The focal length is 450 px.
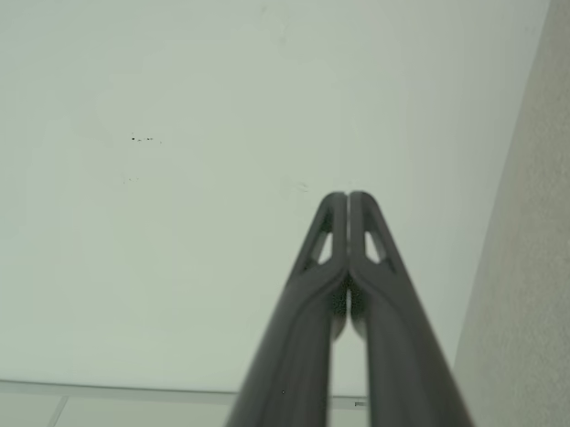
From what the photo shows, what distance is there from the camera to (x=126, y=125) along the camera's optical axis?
0.68m

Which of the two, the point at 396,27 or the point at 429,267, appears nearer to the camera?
the point at 396,27

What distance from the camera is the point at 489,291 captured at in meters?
0.46

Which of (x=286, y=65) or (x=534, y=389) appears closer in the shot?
(x=534, y=389)

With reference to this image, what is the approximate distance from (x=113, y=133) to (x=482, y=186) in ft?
1.85

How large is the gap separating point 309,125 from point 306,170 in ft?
0.25

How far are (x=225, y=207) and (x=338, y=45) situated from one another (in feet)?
1.04

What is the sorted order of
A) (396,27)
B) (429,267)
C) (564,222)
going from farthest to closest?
(429,267) → (396,27) → (564,222)

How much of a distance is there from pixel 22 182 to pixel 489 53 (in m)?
0.73

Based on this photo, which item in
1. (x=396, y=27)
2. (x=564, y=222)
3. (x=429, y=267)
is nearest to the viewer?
(x=564, y=222)

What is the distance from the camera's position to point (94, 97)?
0.65m

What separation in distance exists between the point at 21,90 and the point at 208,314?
491 mm

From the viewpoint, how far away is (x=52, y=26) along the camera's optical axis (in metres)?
0.60

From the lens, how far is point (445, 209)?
0.71m

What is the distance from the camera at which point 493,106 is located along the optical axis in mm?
591

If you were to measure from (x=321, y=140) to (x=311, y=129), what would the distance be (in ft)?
0.08

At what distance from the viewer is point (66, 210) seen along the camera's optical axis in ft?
2.56

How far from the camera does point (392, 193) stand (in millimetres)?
698

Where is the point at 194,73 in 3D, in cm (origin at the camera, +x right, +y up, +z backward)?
(-12.2, 19.3, -61.8)

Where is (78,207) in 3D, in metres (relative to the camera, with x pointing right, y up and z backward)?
(-0.331, 0.014, -0.774)

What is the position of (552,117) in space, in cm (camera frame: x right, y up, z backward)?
(19.6, 7.1, -30.1)

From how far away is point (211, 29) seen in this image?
22.82 inches
